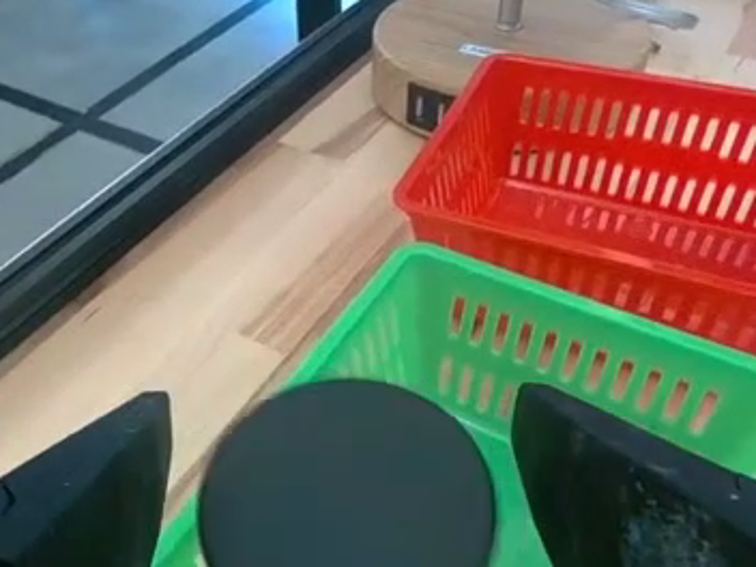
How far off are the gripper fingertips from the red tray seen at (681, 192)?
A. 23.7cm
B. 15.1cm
A
